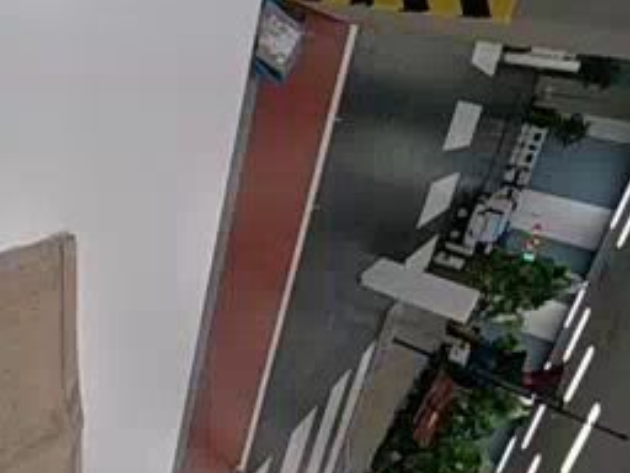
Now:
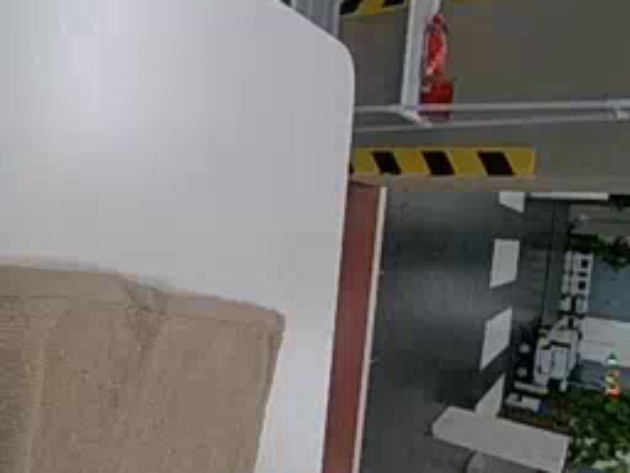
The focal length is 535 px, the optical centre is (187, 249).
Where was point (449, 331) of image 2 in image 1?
[394, 188]
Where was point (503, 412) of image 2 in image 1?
[429, 268]
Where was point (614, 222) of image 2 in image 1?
[575, 98]
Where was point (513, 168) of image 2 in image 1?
[490, 9]
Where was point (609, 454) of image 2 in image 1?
[511, 309]
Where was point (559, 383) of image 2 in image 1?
[485, 246]
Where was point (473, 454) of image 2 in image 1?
[395, 302]
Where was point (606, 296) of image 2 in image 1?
[548, 171]
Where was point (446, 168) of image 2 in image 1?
[421, 3]
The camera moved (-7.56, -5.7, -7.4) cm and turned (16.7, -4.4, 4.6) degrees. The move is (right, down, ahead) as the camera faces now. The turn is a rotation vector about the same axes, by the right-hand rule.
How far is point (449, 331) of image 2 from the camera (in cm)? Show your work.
Same point in image 1: (394, 188)
Lens distortion: small
Without the rotation = (394, 188) rotated by (-16.7, 4.4, -4.6) degrees = (445, 327)
Shift in x = 445 − 449 = -4 px, too small to triangulate
Depth ≈ 456.9 cm
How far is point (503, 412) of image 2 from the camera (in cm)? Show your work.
Same point in image 1: (429, 268)
Lens distortion: small
Without the rotation = (429, 268) rotated by (-16.7, 4.4, -4.6) degrees = (502, 411)
Shift in x = 502 − 503 = -1 px, too small to triangulate
Depth ≈ 737.7 cm
